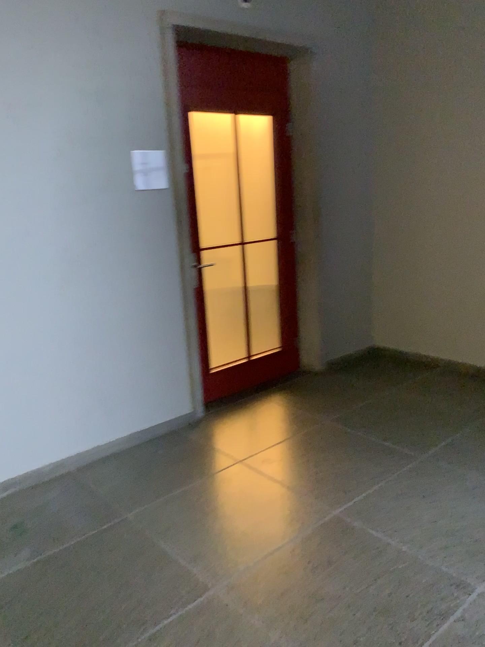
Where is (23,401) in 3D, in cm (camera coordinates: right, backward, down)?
(-114, -278, 45)

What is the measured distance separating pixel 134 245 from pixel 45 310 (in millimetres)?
631

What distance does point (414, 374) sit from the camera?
13.6 feet

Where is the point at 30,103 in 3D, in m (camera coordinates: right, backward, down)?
(-1.03, -2.62, -1.04)

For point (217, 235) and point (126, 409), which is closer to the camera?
point (126, 409)

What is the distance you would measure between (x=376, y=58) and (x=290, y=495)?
341 cm

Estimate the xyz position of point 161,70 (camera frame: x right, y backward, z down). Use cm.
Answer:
(-46, -305, -140)

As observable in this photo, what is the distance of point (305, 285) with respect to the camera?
418 cm

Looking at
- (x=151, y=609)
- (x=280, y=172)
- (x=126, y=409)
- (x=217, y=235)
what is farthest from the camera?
(x=280, y=172)

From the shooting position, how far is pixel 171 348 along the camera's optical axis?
337 cm

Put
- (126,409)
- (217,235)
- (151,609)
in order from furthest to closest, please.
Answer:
1. (217,235)
2. (126,409)
3. (151,609)

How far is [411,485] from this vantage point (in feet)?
8.55

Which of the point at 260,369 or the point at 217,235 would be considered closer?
the point at 217,235

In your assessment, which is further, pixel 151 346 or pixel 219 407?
pixel 219 407

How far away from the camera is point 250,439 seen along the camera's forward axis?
10.6 ft

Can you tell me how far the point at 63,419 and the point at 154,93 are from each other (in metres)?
1.91

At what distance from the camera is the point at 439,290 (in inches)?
162

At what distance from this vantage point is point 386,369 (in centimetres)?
430

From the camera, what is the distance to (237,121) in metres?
3.70

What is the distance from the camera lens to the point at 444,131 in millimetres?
3857

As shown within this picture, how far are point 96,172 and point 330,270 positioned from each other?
82.7 inches

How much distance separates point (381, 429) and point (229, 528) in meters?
1.29

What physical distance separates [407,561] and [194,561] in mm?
841
